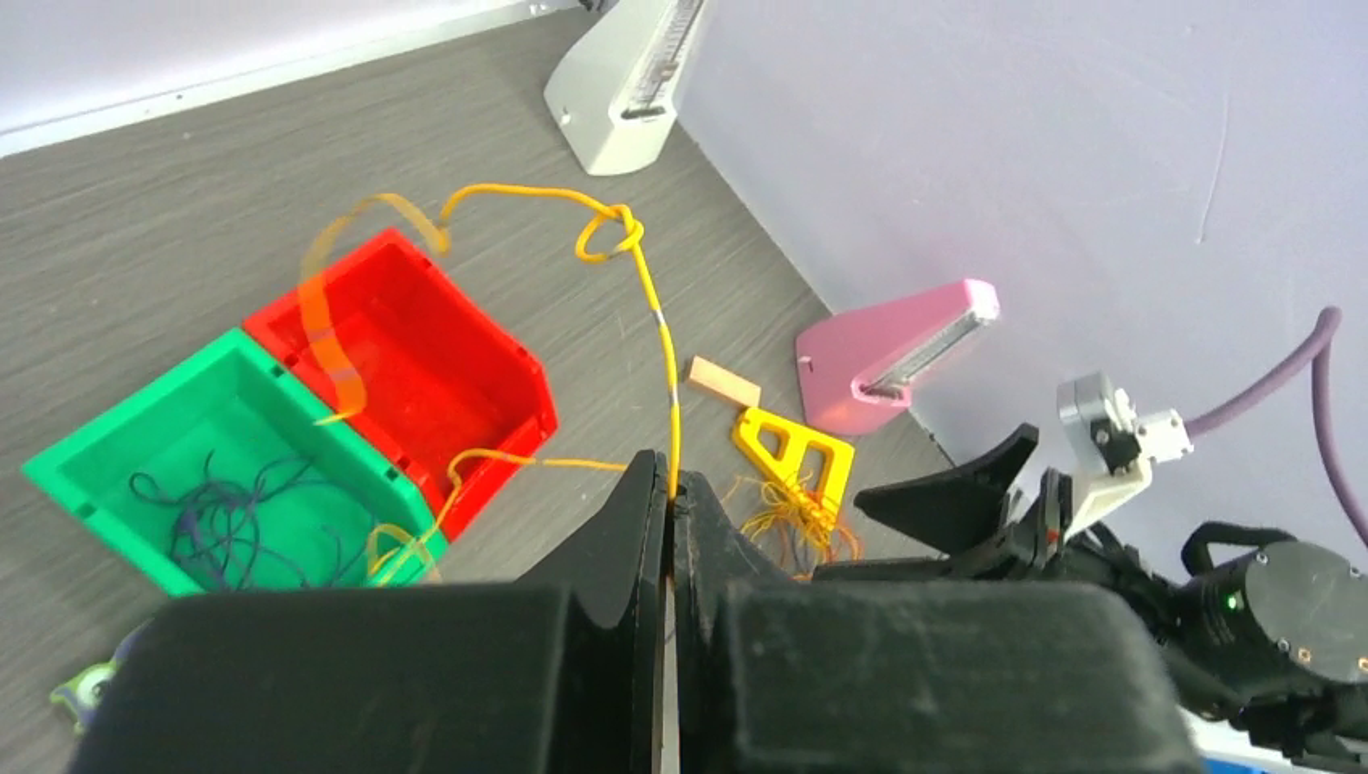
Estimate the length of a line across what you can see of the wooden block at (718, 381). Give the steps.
True size ≈ 7.5 cm
Endpoints: (689, 367), (758, 402)
Apparent size = sqrt((758 - 689)^2 + (402 - 367)^2) = 77 px
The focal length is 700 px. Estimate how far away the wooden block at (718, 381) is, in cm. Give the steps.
Depth = focal length * true size / apparent size = 700 * 7.5 / 77 = 68.2 cm
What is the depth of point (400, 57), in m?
0.624
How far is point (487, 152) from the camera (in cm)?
63.3
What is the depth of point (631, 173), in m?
0.709
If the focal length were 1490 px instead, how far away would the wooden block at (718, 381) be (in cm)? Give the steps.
Depth = focal length * true size / apparent size = 1490 * 7.5 / 77 = 145.1 cm
